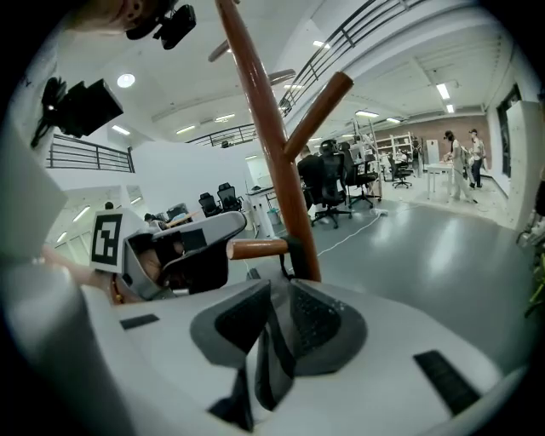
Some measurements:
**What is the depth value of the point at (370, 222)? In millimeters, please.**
1581 millimeters

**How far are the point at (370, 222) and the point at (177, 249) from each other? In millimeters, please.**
2060 millimeters

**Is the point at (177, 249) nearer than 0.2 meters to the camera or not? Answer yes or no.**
yes

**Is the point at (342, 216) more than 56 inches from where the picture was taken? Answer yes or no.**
yes

